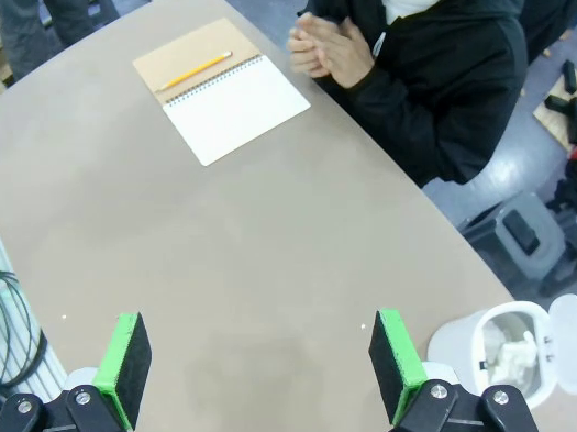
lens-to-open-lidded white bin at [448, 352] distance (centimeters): 45.1
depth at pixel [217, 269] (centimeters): 54.3
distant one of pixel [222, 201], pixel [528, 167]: pixel [528, 167]
